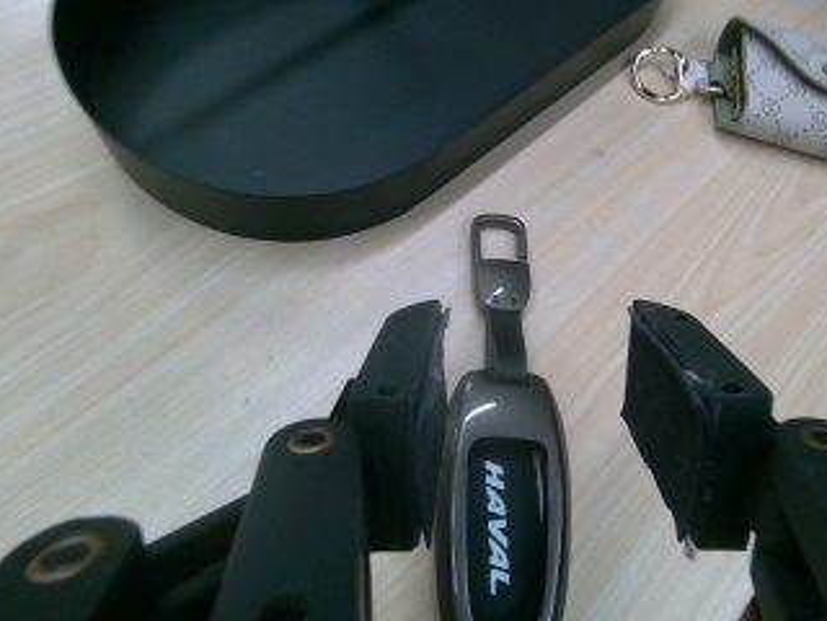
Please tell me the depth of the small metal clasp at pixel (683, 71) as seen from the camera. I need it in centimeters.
26.9 cm
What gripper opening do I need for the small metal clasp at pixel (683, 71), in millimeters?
36 mm
